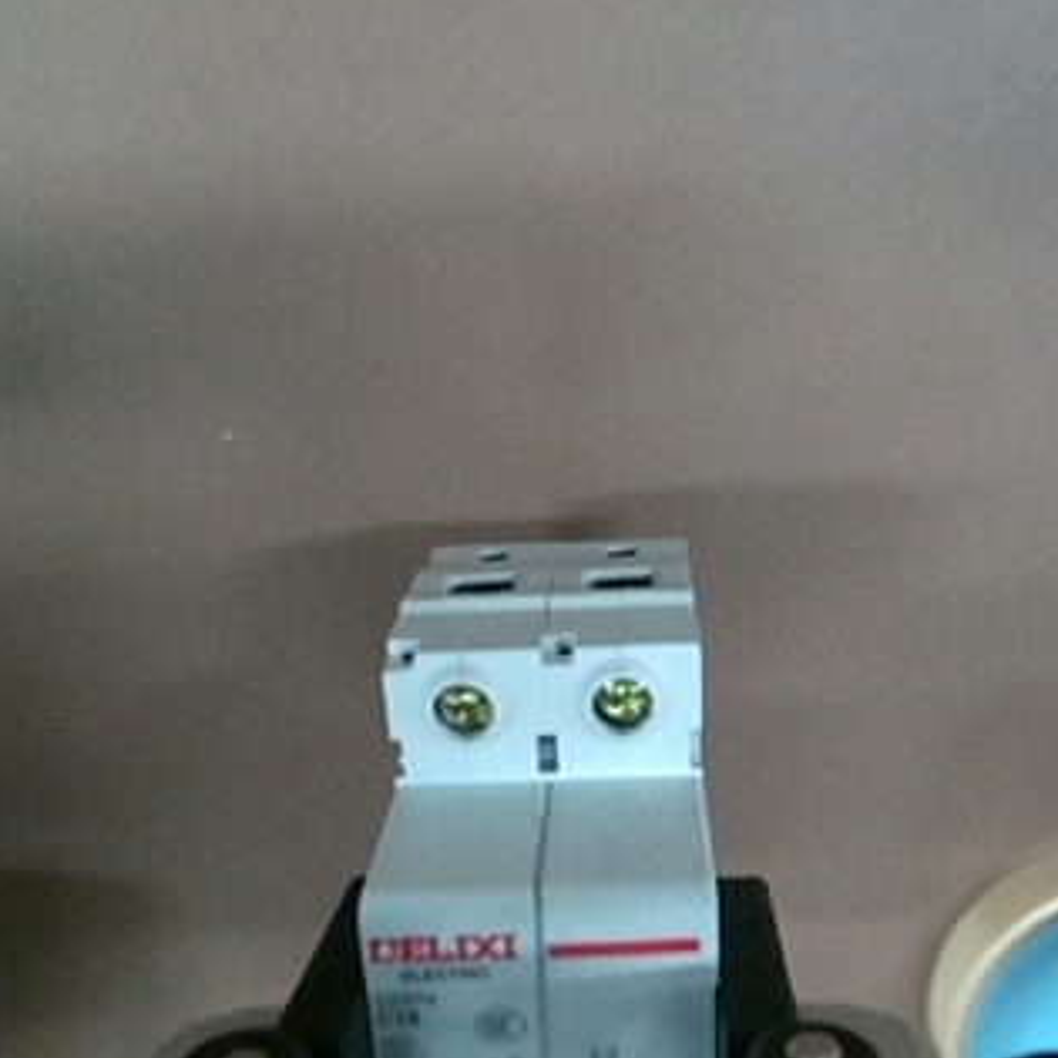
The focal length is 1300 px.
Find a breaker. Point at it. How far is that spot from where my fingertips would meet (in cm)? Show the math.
Where the fingertips would meet: pixel (557, 945), depth ≈ 16.4 cm
Breaker: pixel (542, 885), depth ≈ 13.2 cm
Forward = object depth - fingertip depth = 13.2 - 16.4 = -3.2 cm
Right of the fingertips ≈ 0.1 cm
Down from the fingertips ≈ -1.8 cm
Total distance = √(forward² + right² + down²) = √((-3.2)² + 0.1² + (-1.8)²) = 3.7 cm
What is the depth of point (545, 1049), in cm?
13.1
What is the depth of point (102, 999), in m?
0.233
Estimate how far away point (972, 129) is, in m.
0.197
